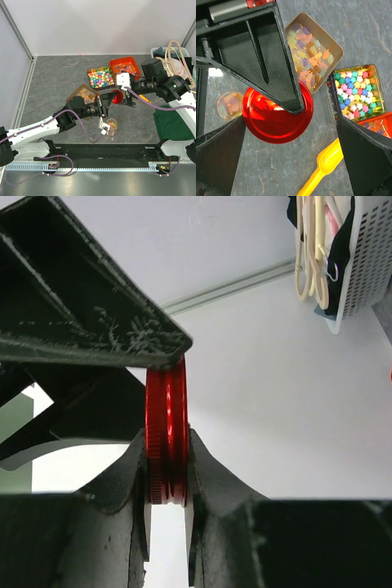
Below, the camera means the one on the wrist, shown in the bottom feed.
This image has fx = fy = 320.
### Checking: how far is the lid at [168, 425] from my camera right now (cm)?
10

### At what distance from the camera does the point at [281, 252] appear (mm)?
798

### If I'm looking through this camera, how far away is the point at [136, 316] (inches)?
4

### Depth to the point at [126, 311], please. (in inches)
4

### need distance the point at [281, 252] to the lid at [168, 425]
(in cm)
81

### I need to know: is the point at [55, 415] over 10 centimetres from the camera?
Yes.

